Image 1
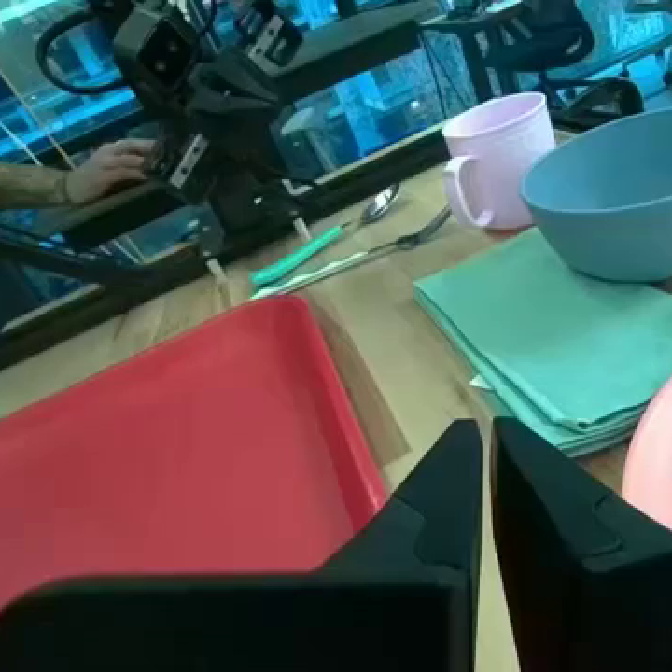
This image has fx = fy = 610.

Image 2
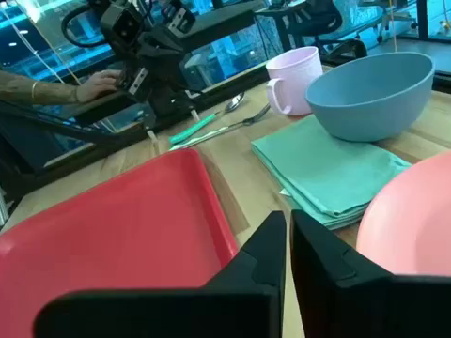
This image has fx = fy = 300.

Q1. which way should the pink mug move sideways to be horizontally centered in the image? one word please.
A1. Left.

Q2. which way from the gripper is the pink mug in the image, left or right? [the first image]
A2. Right.

